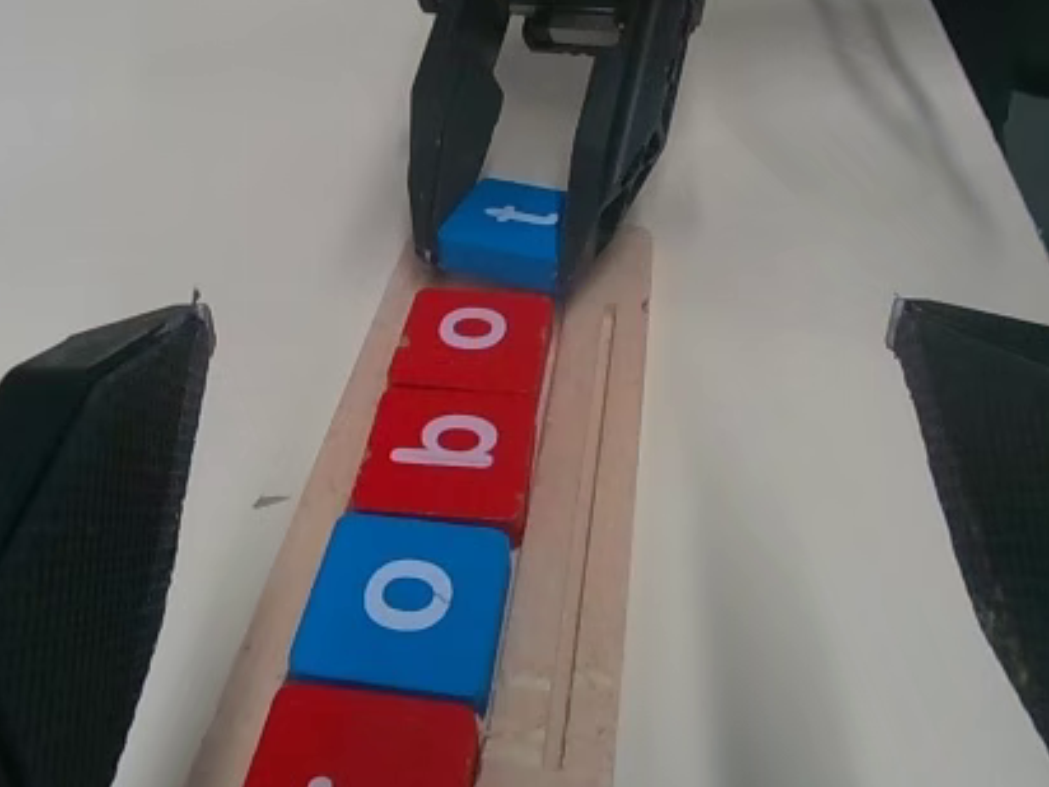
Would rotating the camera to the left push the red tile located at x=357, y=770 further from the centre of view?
no
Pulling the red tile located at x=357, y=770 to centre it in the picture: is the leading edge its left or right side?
right
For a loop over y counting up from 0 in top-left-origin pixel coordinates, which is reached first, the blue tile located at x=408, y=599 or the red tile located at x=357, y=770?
the blue tile
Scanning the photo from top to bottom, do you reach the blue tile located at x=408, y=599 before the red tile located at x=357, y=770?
yes
